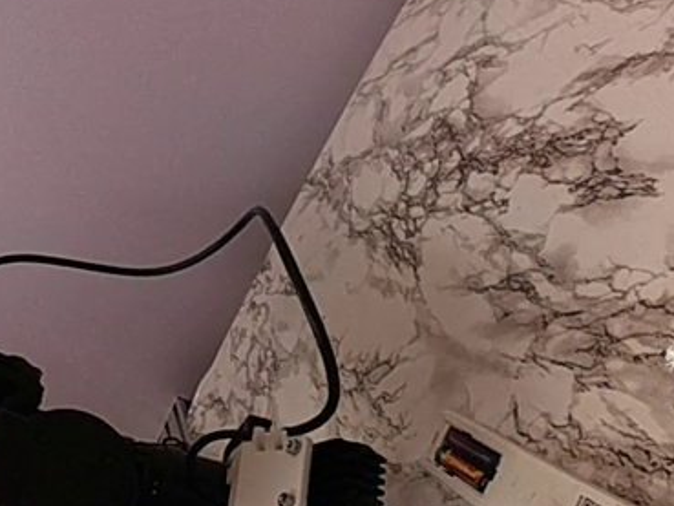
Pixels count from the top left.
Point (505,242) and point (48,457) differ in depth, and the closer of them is point (48,457).
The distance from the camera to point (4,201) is 730 millimeters.
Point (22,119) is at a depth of 724 millimeters.
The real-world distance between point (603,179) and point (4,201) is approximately 699 millimeters.
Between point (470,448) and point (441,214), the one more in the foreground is point (470,448).
